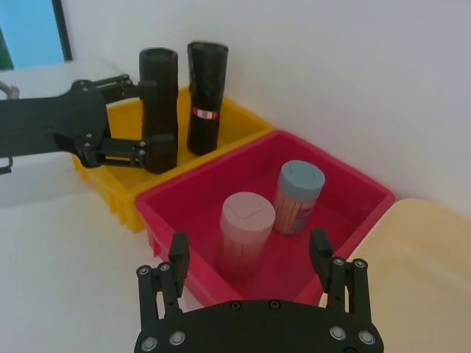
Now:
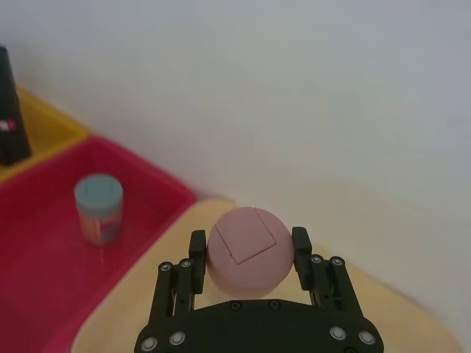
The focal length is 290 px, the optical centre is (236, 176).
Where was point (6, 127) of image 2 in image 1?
[210, 117]
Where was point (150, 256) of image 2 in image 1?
[364, 245]
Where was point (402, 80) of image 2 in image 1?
out of view
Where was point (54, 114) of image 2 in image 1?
[243, 110]
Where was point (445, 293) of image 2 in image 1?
out of view
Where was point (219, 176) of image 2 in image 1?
[427, 172]
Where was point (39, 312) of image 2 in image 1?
[239, 287]
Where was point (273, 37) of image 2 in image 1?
out of view
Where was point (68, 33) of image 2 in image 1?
[279, 31]
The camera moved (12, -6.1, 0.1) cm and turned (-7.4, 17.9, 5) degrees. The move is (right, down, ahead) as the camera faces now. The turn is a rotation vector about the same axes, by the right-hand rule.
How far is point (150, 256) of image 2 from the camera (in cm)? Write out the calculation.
Same point in image 1: (364, 245)
Lens distortion: small
With the camera's turn undone = (364, 245) rotated by (7.4, -17.9, -5) degrees = (268, 196)
Parallax in x = 268 - 150 = 118 px
Pixels from centre = 268 - 236 = 32 px
Depth = (focal length × move right - pixels from centre × move ahead) / parallax = (290 × 12 - 32 × 0.1) / 118 = (3480 - 3.2) / 118 = 3476.8 / 118 = 29.5 cm
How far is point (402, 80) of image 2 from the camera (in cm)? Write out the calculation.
Same point in image 1: out of view, so can't triangulate
Depth by eye ≈ 20.9 cm
